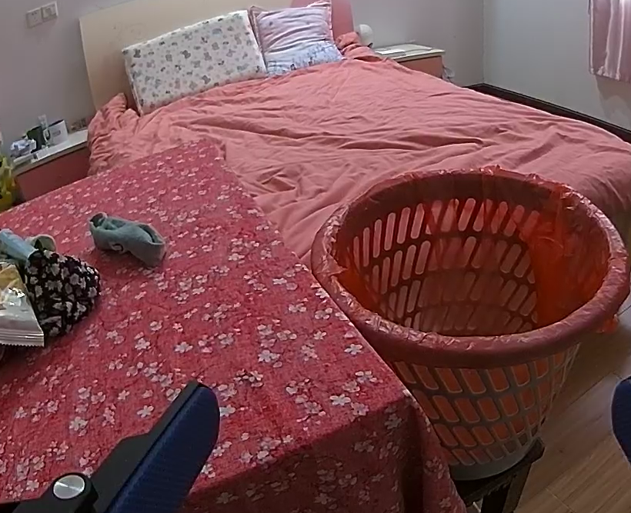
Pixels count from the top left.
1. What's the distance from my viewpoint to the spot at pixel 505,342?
278 mm
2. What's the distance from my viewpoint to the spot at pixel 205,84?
2079 mm
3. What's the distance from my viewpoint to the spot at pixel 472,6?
2771 mm
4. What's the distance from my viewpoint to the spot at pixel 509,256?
499 mm
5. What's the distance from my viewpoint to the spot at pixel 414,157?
1155 mm
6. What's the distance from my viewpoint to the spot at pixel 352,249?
453 mm
